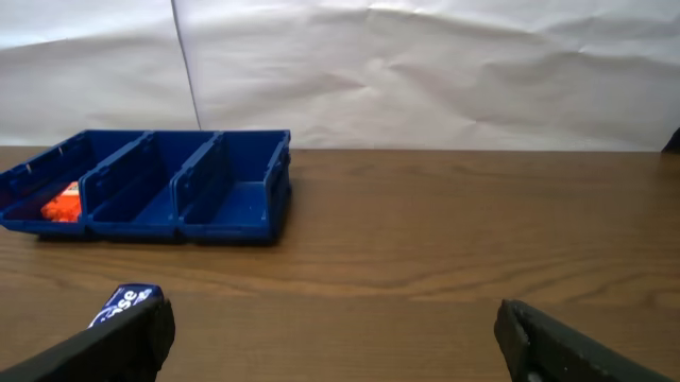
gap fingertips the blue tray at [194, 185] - 33 cm
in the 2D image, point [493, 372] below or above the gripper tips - below
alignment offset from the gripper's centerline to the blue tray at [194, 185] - left by 16 cm; down by 10 cm
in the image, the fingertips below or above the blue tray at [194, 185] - below
